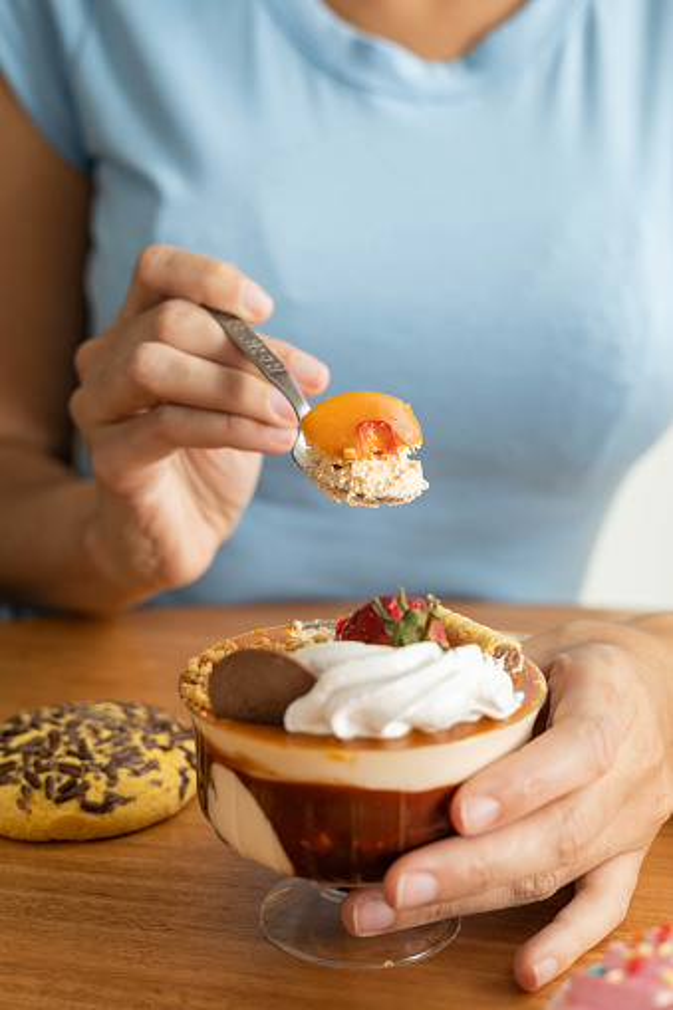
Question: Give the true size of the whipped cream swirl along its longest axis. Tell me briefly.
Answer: 6.1 centimeters or so.

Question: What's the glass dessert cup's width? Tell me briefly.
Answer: About 9.6 centimeters.

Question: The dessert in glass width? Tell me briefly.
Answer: Maybe 9.8 centimeters.

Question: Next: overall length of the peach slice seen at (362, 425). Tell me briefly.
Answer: around 3.9 centimeters

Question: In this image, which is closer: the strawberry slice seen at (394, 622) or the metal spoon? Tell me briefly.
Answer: The strawberry slice is nearer the lens.

